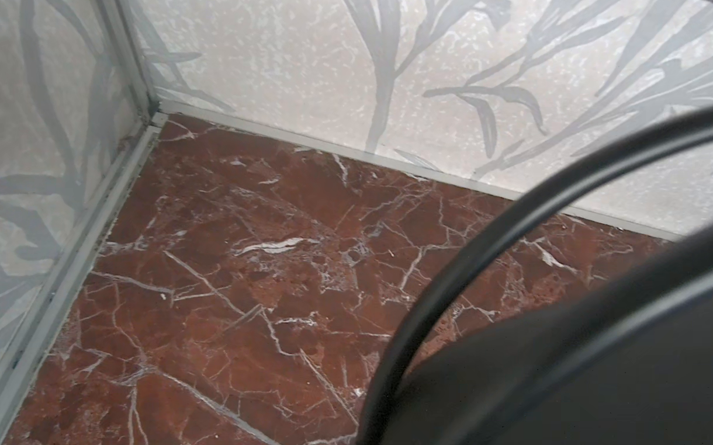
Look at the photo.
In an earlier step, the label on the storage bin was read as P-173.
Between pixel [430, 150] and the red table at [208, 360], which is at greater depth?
pixel [430, 150]

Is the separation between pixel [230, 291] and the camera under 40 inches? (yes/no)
yes

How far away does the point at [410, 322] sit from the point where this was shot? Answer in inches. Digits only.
3.3

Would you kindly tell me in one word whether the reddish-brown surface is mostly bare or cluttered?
Bare

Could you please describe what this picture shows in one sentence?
A reddish-brown marbled surface with pale veins meets light walls with a grey plant pattern, while a dark curved object fills the lower right.

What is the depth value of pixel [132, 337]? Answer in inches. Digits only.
19.4

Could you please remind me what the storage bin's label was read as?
The storage bin's label was read as P-173.

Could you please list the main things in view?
Marbled surface, patterned walls, trim strips, black curved object

